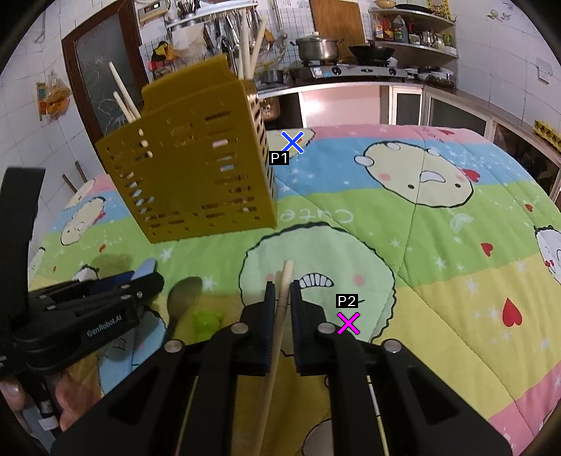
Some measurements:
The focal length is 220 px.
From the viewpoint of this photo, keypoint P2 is 4.9 in away.
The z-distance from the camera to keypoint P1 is 12.2 in.
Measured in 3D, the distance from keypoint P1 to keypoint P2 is 10.6 in.
